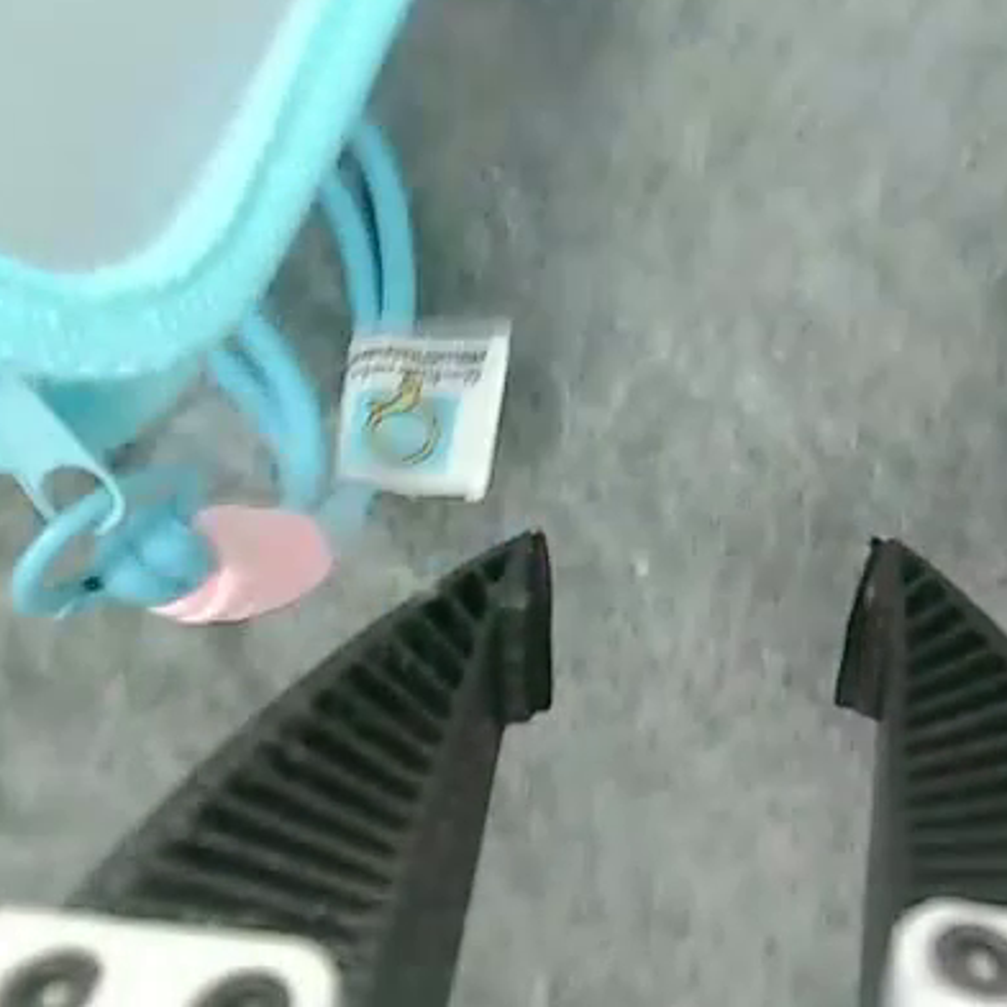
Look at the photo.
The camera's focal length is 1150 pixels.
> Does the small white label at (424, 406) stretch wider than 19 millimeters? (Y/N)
Y
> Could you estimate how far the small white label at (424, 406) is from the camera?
about 21.5 centimeters
